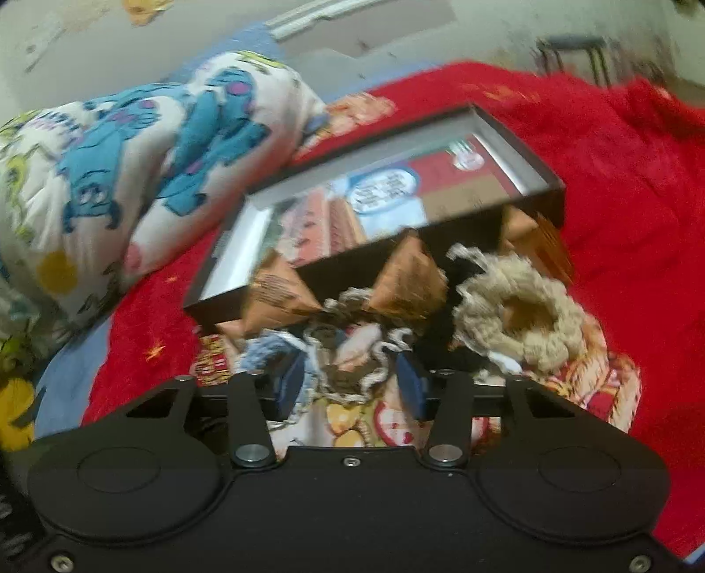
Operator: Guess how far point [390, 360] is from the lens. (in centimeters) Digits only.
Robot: 17.3
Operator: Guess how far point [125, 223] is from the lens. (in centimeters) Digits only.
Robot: 43.6
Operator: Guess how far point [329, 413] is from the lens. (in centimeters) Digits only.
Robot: 18.0
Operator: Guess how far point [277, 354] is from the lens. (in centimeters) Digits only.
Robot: 20.0
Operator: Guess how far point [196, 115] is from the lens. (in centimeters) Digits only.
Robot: 43.5
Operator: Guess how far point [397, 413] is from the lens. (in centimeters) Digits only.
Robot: 16.1
